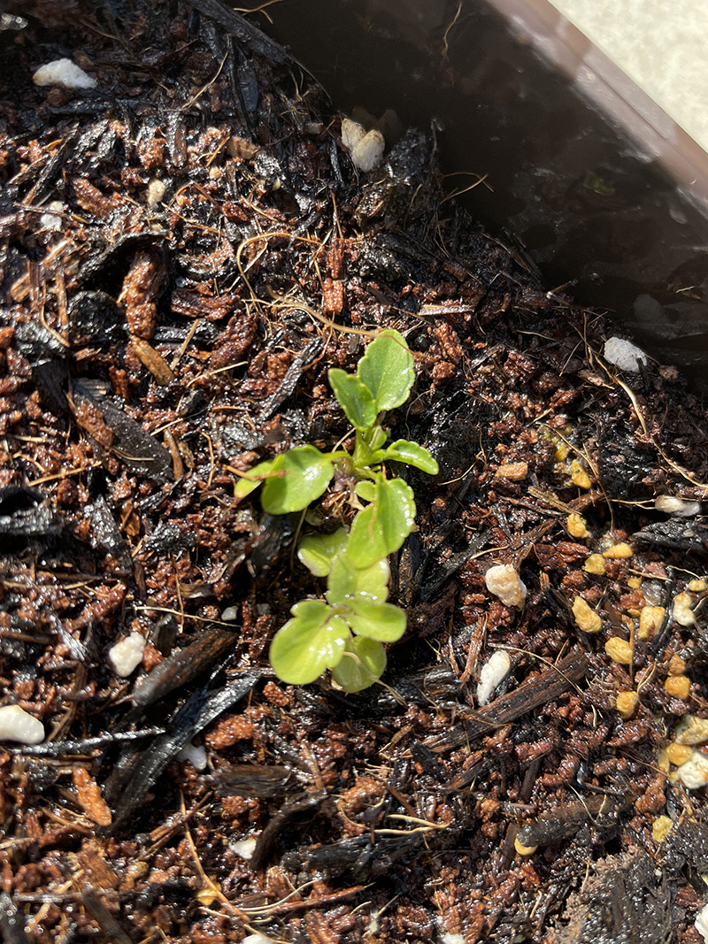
The estimate for the length of the green seedling leaf @ (382, 523) is 1.0cm.
A gripper closing on the green seedling leaf @ (382, 523) needs an opening of about 0.6cm.
Relative to the camera, the green seedling leaf @ (382, 523) sits at a depth of 8.8cm.
